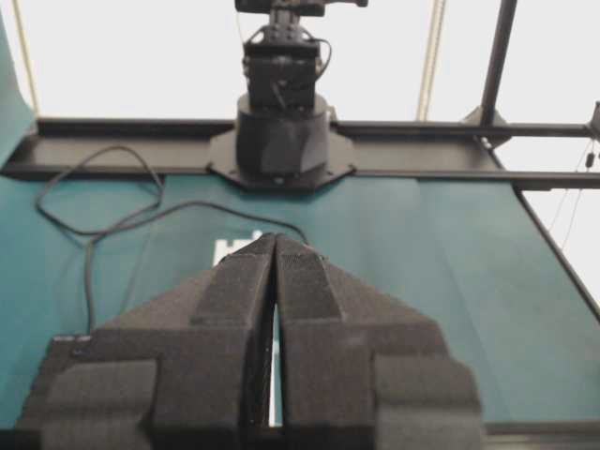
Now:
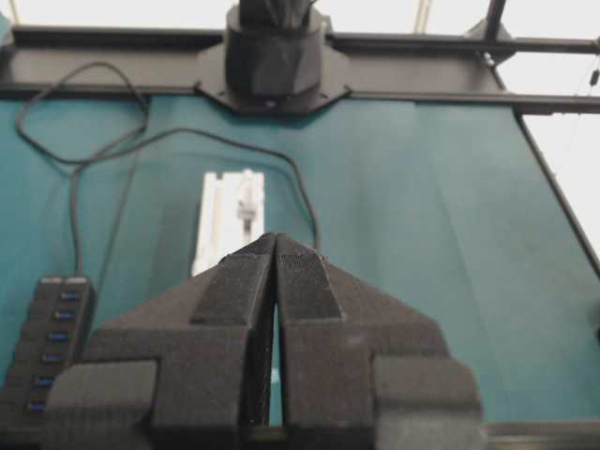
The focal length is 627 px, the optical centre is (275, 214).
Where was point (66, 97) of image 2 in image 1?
[84, 177]
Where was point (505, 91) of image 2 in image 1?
[504, 170]
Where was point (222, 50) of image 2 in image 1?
[233, 134]
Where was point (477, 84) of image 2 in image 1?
[477, 165]
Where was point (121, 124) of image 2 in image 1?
[136, 199]
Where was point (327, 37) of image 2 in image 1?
[332, 124]
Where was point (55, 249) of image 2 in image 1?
[68, 312]
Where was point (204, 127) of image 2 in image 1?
[216, 202]
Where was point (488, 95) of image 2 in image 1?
[488, 172]
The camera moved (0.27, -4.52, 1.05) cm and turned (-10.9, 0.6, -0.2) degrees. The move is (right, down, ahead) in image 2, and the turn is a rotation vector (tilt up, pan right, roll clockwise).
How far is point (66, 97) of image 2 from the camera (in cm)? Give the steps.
Same point in image 1: (84, 177)
Lens distortion: small
With the camera's turn undone = (84, 177) rotated by (10.9, -0.6, 0.2) degrees = (71, 53)
Parallax in y = 53 - 97 = -44 px
Pixels from centre = 53 - 214 = -161 px
Depth = (focal length * move down - pixels from centre * move ahead) / parallax = (627 * (-4.52) - (-161) * 1.05) / (-44) = (-2834.04 - (-169.05)) / (-44) = -2664.99 / (-44) = 60.6 cm
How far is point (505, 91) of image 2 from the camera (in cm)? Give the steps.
Same point in image 1: (504, 170)
Lens distortion: small
With the camera's turn undone = (504, 170) rotated by (10.9, -0.6, 0.2) degrees = (504, 48)
Parallax in y = 48 - 91 = -43 px
Pixels from centre = 48 - 214 = -166 px
Depth = (focal length * move down - pixels from centre * move ahead) / parallax = (627 * (-4.52) - (-166) * 1.05) / (-43) = (-2834.04 - (-174.3)) / (-43) = -2659.74 / (-43) = 61.9 cm
